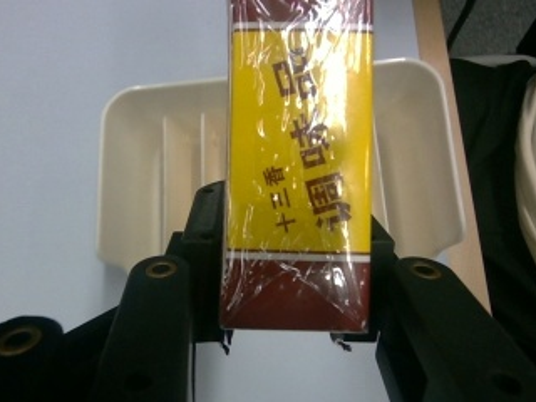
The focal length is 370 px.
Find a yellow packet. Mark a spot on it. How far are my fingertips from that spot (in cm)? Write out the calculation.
Where the fingertips would meet: at (269, 225), depth ≈ 11.4 cm
Yellow packet: at (300, 151), depth ≈ 7.4 cm
Ahead = object depth − fingertip depth = 7.4 − 11.4 = -4.0 cm
Right of the fingertips ≈ 0.3 cm
Down from the fingertips ≈ -1.8 cm
Total distance = √(ahead² + right² + down²) = √((-4.0)² + 0.3² + (-1.8)²) = 4.4 cm
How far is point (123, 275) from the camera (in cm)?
33.2
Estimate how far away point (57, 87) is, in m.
0.388
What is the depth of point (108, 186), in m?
0.259
